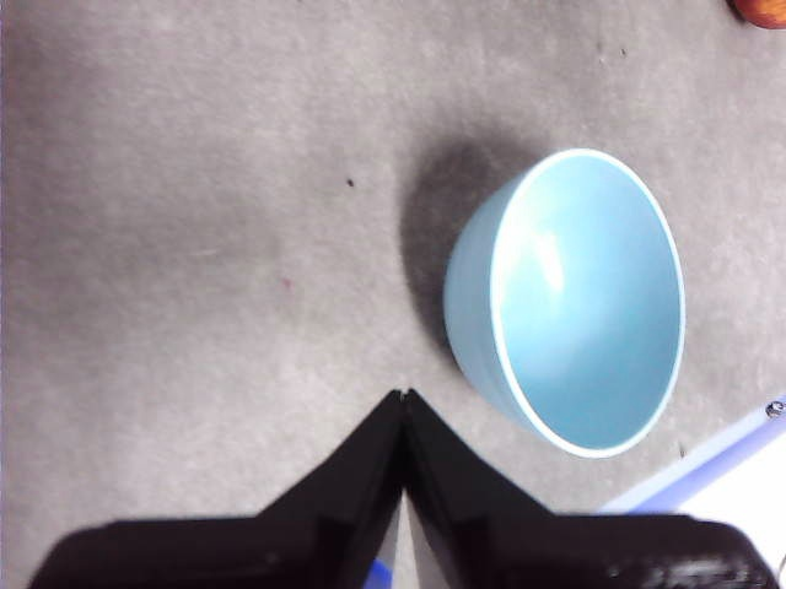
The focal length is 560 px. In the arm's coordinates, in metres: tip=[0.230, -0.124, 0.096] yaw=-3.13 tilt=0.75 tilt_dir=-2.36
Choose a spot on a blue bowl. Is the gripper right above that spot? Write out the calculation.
Blue bowl: pixel (566, 295)
Going straight down, the gripper lands at: (263, 408)
Gap right in the picture ≈ 0.156 m
Gap up in the picture ≈ 0.051 m
Picture right, in the arm's axes = (cos(yaw), sin(yaw)) = (cos(-3.13), sin(-3.13)) = (-1.000, -0.012)
Picture up, in the arm's axes = (-sin(yaw), cos(yaw)) = (0.012, -1.000)
Move = gap right * picture right + gap up * picture up = 0.156 * (-1.000, -0.012) + 0.051 * (0.012, -1.000) = (-0.155, -0.053) m
New position = tip + move = (0.230, -0.124) + (-0.155, -0.053) = (0.075, -0.177) m
Distance to move = sqrt((-0.155)^2 + (-0.053)^2) = 0.164 m
Lined up (within 0.02 m)? 0.164 >= 0.02, so no
